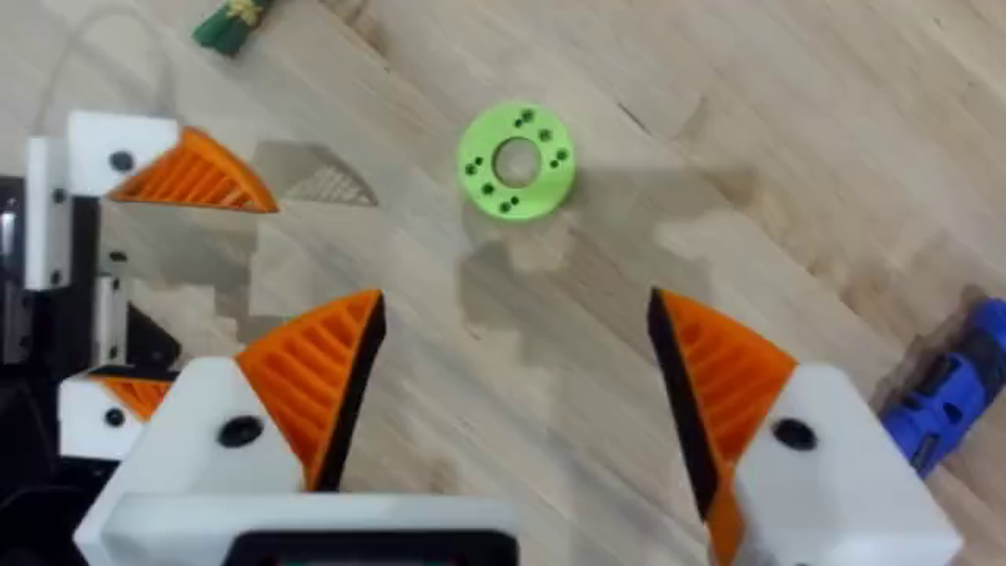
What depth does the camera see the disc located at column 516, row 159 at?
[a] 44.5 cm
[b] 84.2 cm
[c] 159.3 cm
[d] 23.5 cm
[a] 44.5 cm
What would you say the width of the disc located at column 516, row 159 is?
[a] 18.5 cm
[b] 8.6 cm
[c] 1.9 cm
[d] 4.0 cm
[b] 8.6 cm
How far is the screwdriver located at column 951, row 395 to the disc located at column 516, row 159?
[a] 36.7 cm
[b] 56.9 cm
[a] 36.7 cm
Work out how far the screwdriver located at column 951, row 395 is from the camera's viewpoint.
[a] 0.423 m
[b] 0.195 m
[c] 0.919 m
[a] 0.423 m
